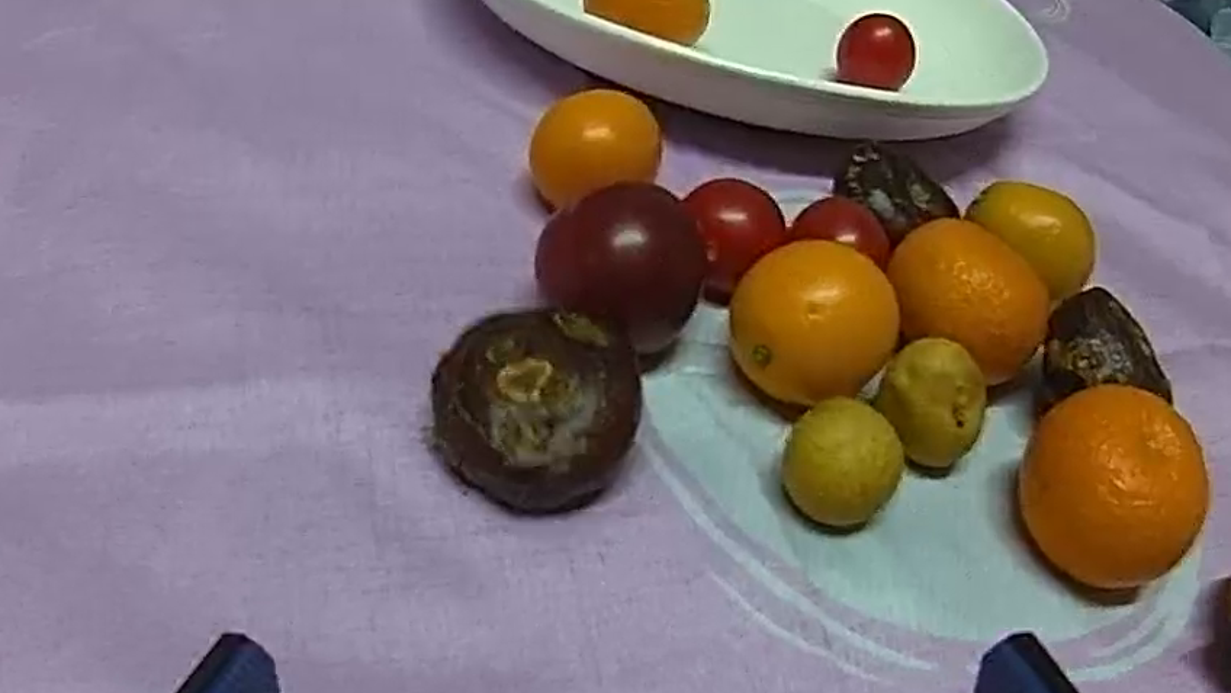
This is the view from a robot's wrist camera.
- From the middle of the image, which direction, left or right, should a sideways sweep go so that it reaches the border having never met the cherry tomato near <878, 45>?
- left
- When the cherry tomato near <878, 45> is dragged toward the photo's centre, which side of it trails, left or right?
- right
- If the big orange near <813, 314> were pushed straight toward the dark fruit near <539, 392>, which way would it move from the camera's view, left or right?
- left
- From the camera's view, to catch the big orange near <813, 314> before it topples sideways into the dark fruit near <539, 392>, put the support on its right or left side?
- left
